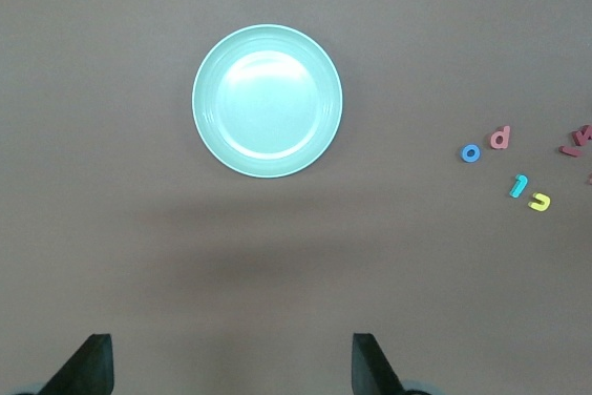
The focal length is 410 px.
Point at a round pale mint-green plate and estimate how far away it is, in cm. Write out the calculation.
Location: (267, 87)
Edges: (267, 24), (267, 177)
Apparent span = 177 − 24 = 153 px
True span ≈ 19.8 cm
Distance = focal length × true span ÷ apparent span = 410 × 19.8 ÷ 153 = 53.1 cm
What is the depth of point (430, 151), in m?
0.572
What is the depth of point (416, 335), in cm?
62.9
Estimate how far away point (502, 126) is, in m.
0.565
